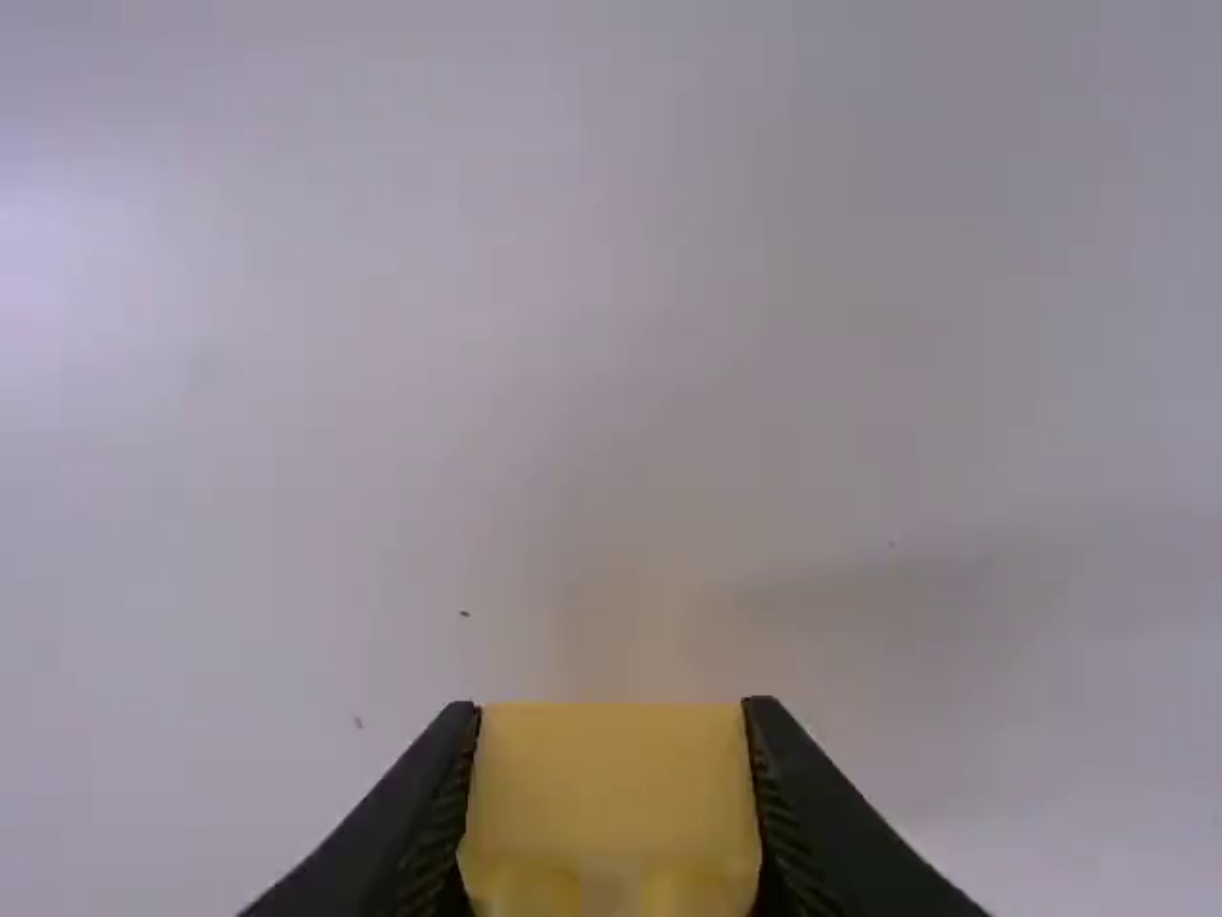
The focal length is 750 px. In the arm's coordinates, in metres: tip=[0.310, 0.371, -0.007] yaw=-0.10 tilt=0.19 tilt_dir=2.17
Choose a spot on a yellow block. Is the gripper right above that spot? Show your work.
Yellow block: at (611, 782)
Where the gripper would land: (618, 741)
Gap right in the picture ≈ 0.002 m
Gap up in the picture ≈ 0.004 m
Picture right, in the arm's axes = (cos(yaw), sin(yaw)) = (cos(-0.10), sin(-0.10)) = (0.995, -0.100)
Picture up, in the arm's axes = (-sin(yaw), cos(yaw)) = (0.100, 0.995)
Move = gap right × picture right + gap up × picture up = 0.002 × (0.995, -0.100) + 0.004 × (0.100, 0.995) = (0.002, 0.004) m
Target = tip + move = (0.310, 0.371) + (0.002, 0.004) = (0.312, 0.375) m
Distance to move = √(0.002² + 0.004²) = 0.004 m
Lined up (within 0.02 m)? 0.004 < 0.02, so yes
